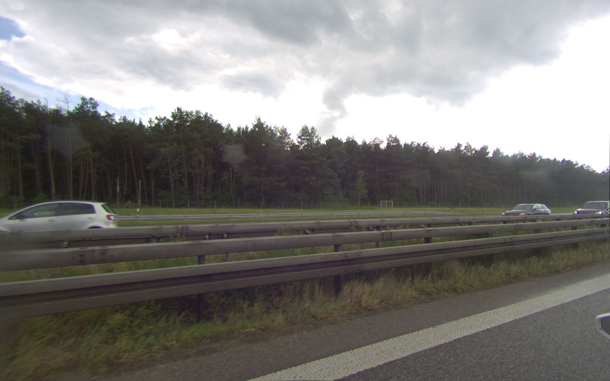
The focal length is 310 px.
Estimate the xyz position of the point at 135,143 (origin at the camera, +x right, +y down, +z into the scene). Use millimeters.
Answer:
(-25364, -6915, 46119)

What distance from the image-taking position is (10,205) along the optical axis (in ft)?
21.0

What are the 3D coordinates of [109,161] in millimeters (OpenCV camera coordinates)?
(-28989, -4365, 45735)

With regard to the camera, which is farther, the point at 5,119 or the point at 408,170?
the point at 408,170

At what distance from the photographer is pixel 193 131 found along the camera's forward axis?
43992 millimetres

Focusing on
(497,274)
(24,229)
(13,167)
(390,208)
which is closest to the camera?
(24,229)

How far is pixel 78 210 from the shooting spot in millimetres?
10925

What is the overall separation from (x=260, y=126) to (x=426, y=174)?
38341 millimetres

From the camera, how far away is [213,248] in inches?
148

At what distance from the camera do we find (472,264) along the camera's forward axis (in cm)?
591

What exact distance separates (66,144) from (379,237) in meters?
52.4

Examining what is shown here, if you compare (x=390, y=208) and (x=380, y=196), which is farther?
(x=380, y=196)

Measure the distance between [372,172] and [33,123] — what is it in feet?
181

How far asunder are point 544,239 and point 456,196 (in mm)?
75969

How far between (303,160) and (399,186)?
24642mm

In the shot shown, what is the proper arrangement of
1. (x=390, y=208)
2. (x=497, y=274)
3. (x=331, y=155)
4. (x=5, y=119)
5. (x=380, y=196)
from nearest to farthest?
(x=497, y=274) → (x=5, y=119) → (x=390, y=208) → (x=380, y=196) → (x=331, y=155)

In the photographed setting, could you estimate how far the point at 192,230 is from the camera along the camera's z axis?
6110 mm

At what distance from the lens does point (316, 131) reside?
56.0 meters

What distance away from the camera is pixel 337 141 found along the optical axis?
233 ft

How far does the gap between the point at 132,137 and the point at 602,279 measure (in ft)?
163

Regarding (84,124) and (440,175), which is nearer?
(84,124)

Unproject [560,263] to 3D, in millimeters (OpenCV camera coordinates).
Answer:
(5482, 1471, 6778)

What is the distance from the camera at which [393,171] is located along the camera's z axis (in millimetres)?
65263
